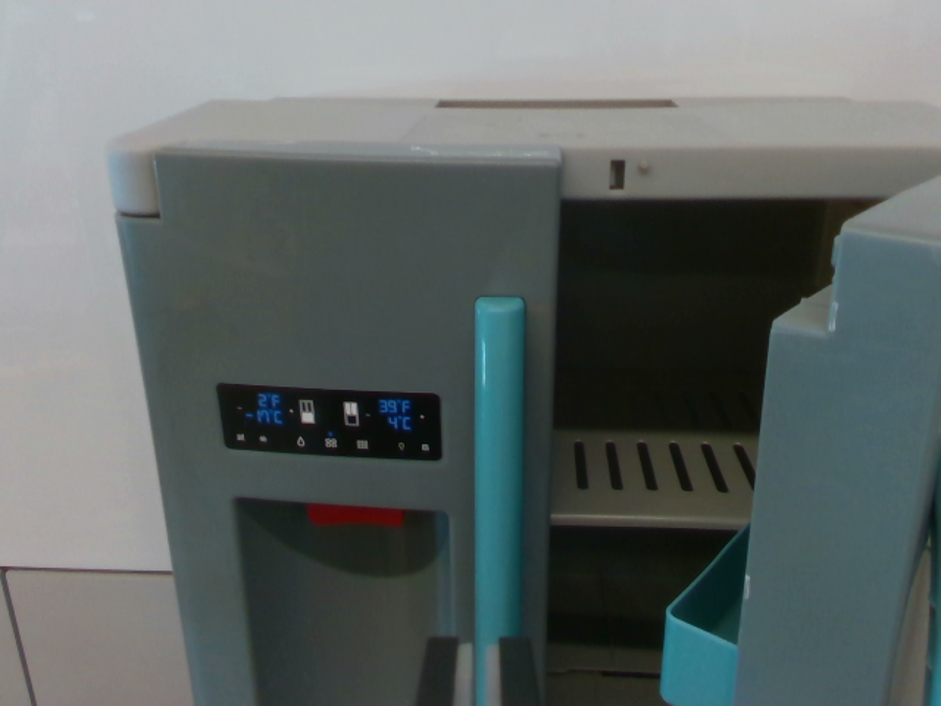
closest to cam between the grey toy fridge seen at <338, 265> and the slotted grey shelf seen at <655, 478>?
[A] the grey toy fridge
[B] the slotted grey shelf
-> A
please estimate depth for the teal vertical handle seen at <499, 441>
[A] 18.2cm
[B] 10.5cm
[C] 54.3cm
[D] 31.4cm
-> D
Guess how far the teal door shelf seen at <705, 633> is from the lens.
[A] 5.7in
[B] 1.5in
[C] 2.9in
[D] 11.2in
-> D
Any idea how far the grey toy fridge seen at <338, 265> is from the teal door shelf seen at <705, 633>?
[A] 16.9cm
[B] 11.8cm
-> A
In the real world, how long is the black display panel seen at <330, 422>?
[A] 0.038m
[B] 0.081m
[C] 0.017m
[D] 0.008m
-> B
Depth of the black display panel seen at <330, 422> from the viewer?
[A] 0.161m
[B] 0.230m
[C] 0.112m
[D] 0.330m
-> D
